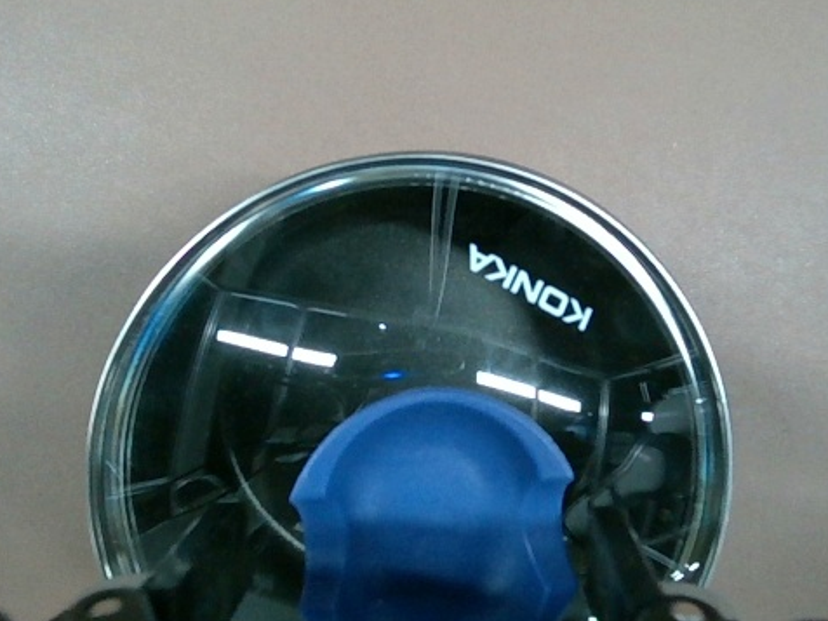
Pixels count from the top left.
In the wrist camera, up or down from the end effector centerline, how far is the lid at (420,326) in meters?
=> 0.052 metres up.
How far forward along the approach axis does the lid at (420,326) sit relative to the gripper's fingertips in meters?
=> About 0.032 metres.
